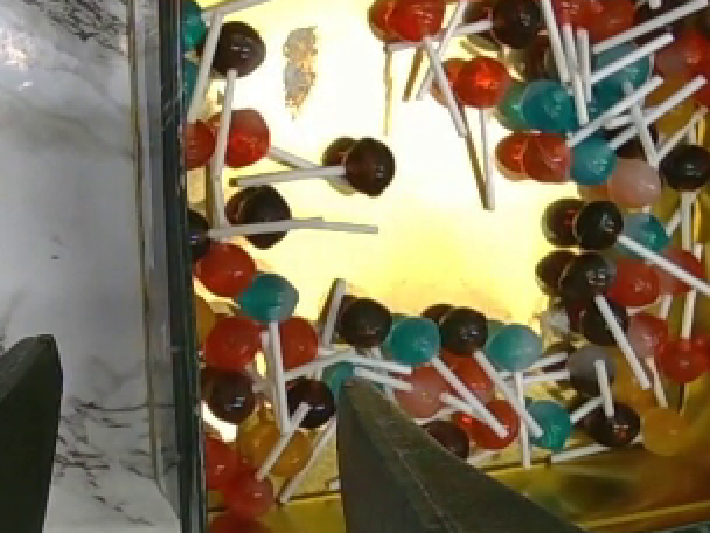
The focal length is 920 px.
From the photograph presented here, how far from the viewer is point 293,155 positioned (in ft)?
0.797

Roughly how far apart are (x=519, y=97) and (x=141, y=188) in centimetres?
10.6

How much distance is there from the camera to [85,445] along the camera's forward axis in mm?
239

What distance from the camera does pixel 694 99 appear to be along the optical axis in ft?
0.897

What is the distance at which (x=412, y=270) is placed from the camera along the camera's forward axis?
0.263 meters

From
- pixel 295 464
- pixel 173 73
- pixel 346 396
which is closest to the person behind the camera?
pixel 346 396

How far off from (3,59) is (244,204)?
0.070m

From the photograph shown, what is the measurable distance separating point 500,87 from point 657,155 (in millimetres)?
52

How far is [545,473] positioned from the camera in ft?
0.909

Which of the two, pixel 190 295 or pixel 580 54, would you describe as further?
pixel 580 54

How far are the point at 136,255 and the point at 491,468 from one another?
0.121 m

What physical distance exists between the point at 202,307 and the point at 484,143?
0.092 m

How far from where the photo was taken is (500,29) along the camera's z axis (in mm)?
251

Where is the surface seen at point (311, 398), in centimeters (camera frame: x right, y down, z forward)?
(-1.2, 3.5, 24.4)

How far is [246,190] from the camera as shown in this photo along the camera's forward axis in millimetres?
237

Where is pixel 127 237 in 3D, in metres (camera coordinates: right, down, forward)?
(-0.060, -0.008, 0.235)

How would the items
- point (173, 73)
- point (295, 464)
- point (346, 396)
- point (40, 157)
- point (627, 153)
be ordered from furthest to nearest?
point (627, 153) > point (295, 464) > point (40, 157) > point (173, 73) > point (346, 396)

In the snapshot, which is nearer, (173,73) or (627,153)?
(173,73)

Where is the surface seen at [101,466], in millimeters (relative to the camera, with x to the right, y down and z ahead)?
(-69, 54, 241)

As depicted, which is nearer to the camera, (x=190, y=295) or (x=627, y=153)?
(x=190, y=295)

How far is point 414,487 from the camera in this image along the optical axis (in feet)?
0.320

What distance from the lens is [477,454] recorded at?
0.270m

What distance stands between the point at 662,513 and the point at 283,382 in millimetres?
110
